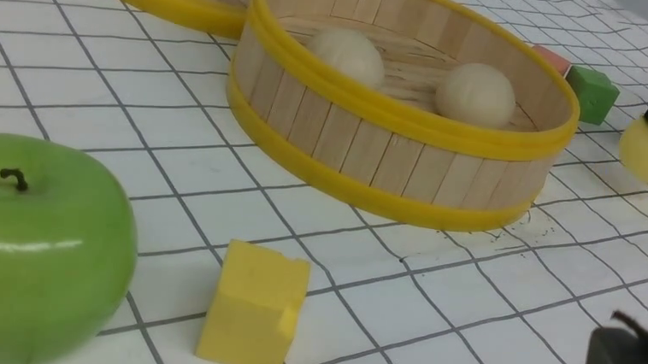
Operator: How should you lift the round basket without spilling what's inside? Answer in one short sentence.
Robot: Grip it firmly by its side wall and keep it level as you lift.
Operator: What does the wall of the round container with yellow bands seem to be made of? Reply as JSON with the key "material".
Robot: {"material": "bamboo or wood"}
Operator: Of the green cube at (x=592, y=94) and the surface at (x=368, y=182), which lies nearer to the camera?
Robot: The surface at (x=368, y=182)
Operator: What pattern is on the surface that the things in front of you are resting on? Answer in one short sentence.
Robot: It is white with a grid of dark lines.
